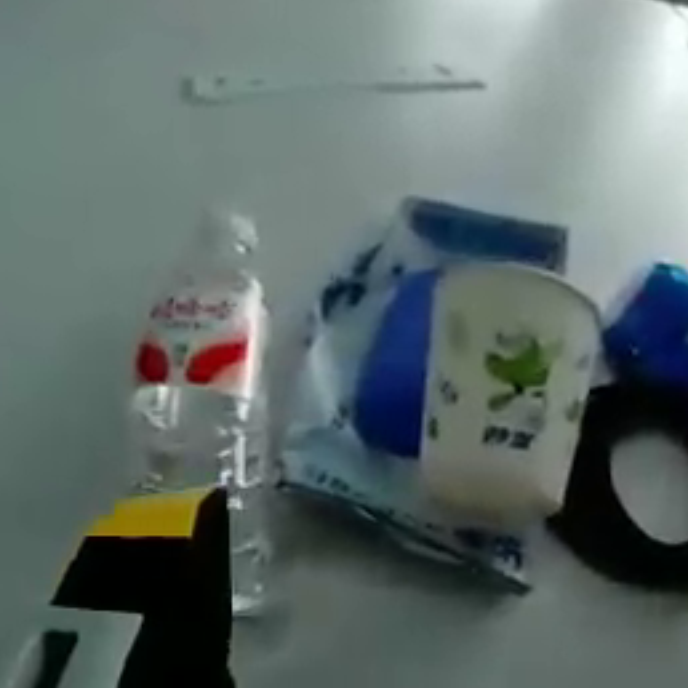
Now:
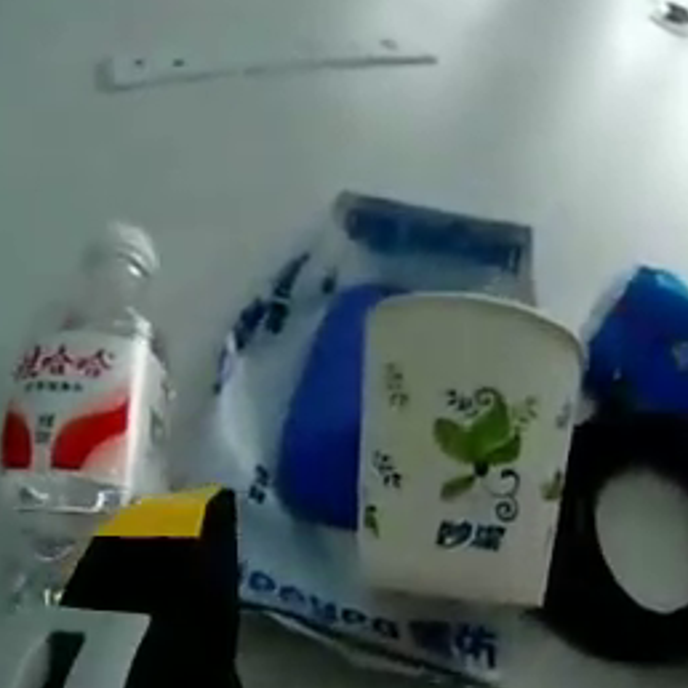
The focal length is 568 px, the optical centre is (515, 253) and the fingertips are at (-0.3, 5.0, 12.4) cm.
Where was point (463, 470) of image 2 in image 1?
[505, 388]
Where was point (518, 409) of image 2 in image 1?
[548, 349]
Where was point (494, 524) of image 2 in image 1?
[527, 431]
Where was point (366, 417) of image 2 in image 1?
[432, 359]
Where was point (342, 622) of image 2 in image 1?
[402, 519]
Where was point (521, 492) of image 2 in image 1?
[548, 410]
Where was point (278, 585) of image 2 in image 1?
[352, 489]
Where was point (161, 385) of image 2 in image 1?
[270, 333]
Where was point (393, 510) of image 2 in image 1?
[450, 420]
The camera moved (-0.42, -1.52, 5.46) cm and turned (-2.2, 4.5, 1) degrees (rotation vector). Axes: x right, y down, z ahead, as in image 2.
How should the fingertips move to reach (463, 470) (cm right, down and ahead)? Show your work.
Match in image 1: (505, 388)
Lens distortion: small
Corrected for the turn = (505, 388) rotated by (2.2, -4.5, -1) degrees = (463, 366)
Disparity in y = 366 - 470 = -104 px
Pixels from centre = 366 - 253 = 113 px
Depth = (focal length * move down - pixels from centre * move ahead) / disparity = (568 * (-1.52) - 113 * 5.46) / (-104) = (-863.36 - 616.98) / (-104) = -1480.34 / (-104) = 14.2 cm
Right of the camera ≈ -1.4 cm
Down from the camera ≈ 5.7 cm
Offset = (right, down, depth) - fingertips = (-1.4, 5.7, 14.2) - (-0.3, 5.0, 12.4) = (-1.1, 0.7, 1.8) cm
Would closing now pinch that exact spot? no
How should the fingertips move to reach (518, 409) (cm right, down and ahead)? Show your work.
Match in image 1: (548, 349)
Lens distortion: small
Corrected for the turn = (548, 349) rotated by (2.2, -4.5, -1) degrees = (505, 326)
Disparity in y = 326 - 409 = -83 px
Pixels from centre = 326 - 253 = 73 px
Depth = (focal length * move down - pixels from centre * move ahead) / disparity = (568 * (-1.52) - 73 * 5.46) / (-83) = (-863.36 - 398.58) / (-83) = -1261.94 / (-83) = 15.2 cm
Right of the camera = (x - centre x) * depth / focal length = (518 - 515) * 15.2 / 568 = 0.1 cm
Down from the camera = (y - centre y) * depth / focal length = (409 - 253) * 15.2 / 568 = 4.2 cm
Offset = (right, down, depth) - fingertips = (0.1, 4.2, 15.2) - (-0.3, 5.0, 12.4) = (0.4, -0.8, 2.8) cm
Would closing now pinch that exact spot? no
